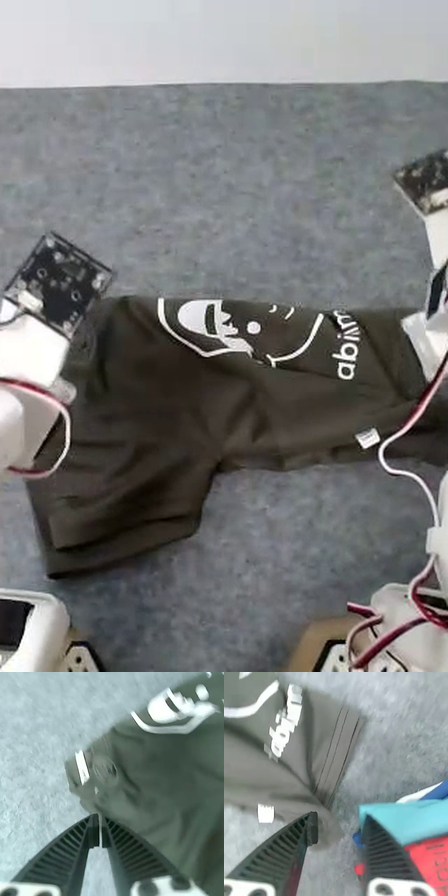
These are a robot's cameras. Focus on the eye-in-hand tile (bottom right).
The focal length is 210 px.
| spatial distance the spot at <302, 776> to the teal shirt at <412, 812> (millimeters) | 111 |
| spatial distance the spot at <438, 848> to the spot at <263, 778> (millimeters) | 180 |
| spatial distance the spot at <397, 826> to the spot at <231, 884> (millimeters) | 165 |
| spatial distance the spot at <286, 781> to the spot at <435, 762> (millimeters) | 164 |
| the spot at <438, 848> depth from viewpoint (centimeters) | 20 |
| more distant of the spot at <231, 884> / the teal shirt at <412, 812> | teal shirt at <412, 812> |
